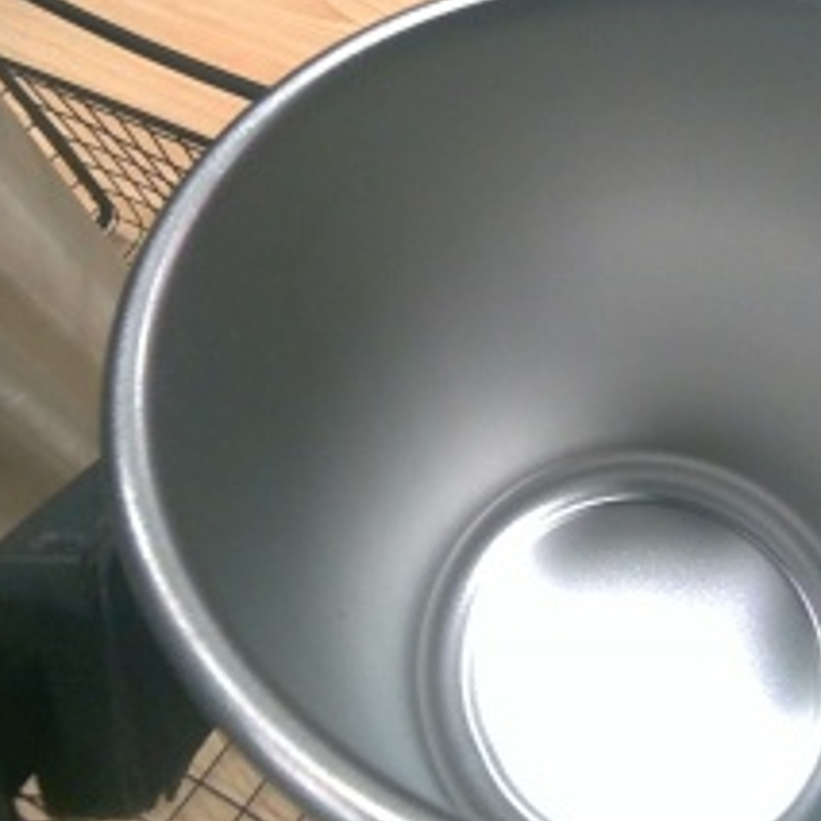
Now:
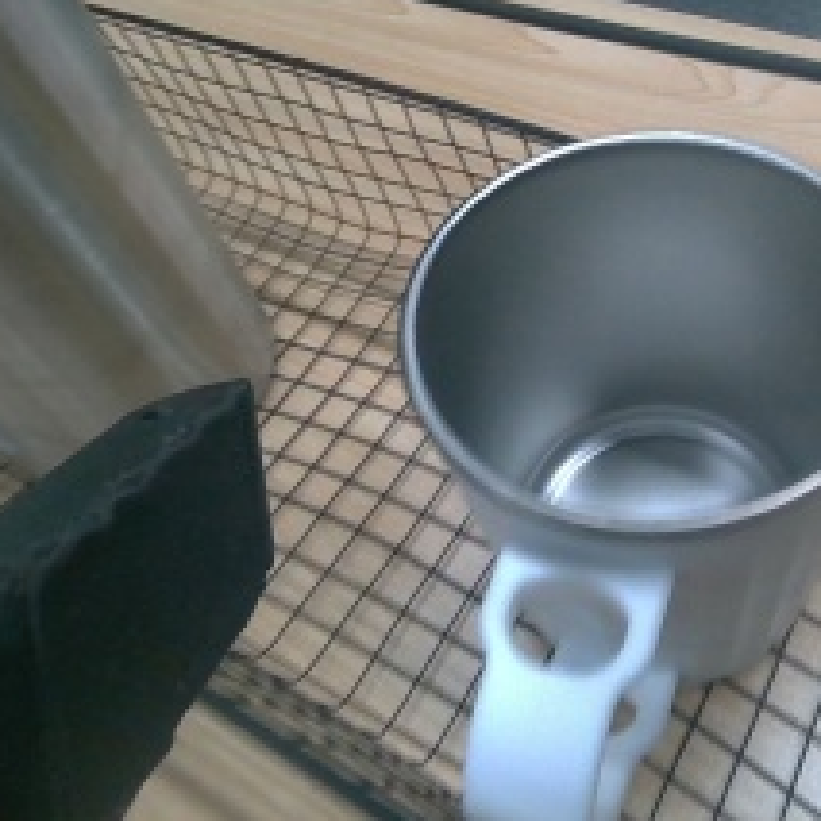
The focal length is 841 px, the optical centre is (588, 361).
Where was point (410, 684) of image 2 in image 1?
out of view
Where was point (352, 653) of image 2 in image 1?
out of view
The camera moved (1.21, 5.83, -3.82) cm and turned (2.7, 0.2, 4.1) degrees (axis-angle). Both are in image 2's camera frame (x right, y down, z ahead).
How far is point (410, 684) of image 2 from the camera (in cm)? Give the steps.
Same point in image 1: out of view, so can't triangulate
Depth by eye ≈ 21.1 cm
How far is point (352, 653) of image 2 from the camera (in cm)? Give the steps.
Same point in image 1: out of view, so can't triangulate
Depth by eye ≈ 21.7 cm
